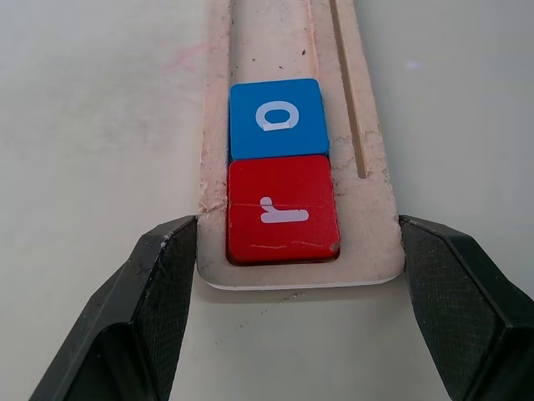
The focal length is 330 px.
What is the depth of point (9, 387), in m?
0.083
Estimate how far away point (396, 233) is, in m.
0.097
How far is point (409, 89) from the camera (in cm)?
12.3
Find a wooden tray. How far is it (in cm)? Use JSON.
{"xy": [275, 39], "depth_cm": 12.9}
